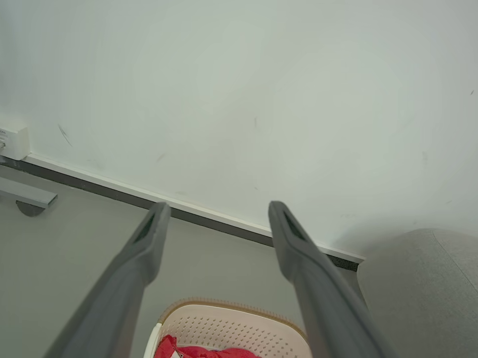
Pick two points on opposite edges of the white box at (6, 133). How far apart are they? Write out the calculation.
Real span: about 11.3 cm
Endpoints: (5, 115), (9, 157)
Span in pixels = sqrt((9 - 5)^2 + (157 - 115)^2) = 42 px
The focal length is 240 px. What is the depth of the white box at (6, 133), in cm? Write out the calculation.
Depth = focal length * real span / span in pixels = 240 * 11.3 / 42 = 64.6 cm
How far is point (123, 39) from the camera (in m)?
0.509
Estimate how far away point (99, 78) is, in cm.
56.1
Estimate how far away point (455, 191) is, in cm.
63.1
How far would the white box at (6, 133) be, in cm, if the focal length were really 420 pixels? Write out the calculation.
Depth = focal length * real span / span in pixels = 420 * 11.3 / 42 = 113.0 cm
